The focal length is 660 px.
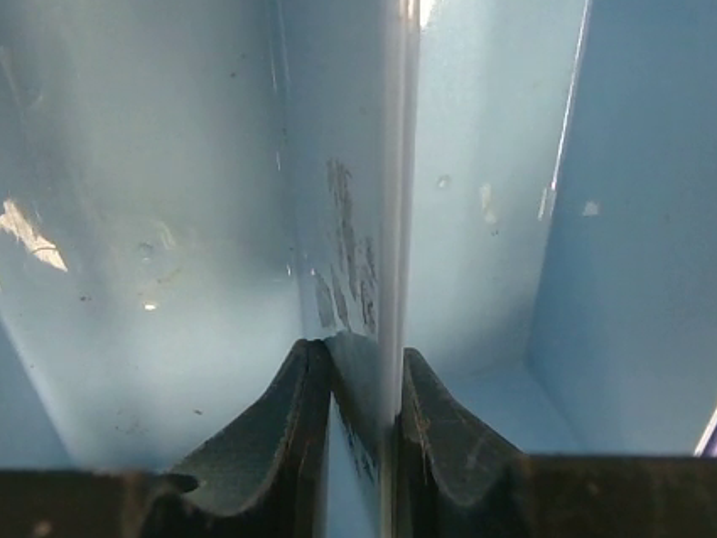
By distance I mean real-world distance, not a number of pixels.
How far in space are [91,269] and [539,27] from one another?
0.358 feet

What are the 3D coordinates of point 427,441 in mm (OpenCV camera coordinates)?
(9, 23, 88)

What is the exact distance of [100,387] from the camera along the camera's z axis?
16.5cm

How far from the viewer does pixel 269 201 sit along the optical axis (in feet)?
0.484

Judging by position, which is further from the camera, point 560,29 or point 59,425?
point 59,425

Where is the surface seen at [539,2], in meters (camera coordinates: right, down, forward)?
(0.037, -0.055, 0.136)

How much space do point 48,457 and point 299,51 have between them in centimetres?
11.7

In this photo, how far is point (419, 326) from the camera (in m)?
0.184

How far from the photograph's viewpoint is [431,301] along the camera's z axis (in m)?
0.179

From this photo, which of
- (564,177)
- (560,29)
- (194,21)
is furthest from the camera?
(564,177)

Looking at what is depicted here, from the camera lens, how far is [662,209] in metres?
0.140

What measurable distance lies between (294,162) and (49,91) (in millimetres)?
47

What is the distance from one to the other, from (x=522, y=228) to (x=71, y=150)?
0.354 feet

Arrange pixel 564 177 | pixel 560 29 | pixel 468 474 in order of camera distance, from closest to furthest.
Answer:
1. pixel 468 474
2. pixel 560 29
3. pixel 564 177

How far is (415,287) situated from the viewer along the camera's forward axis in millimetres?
175

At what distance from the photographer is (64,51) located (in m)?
0.119

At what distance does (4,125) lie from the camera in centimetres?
12.3

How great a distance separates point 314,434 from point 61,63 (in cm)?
8.1

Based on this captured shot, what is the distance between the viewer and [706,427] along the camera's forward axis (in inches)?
5.82

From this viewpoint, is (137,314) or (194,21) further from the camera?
(137,314)

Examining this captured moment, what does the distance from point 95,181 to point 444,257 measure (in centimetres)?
8.4

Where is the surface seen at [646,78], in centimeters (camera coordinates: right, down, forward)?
(6.0, -4.0, 13.6)

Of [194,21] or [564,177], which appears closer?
[194,21]
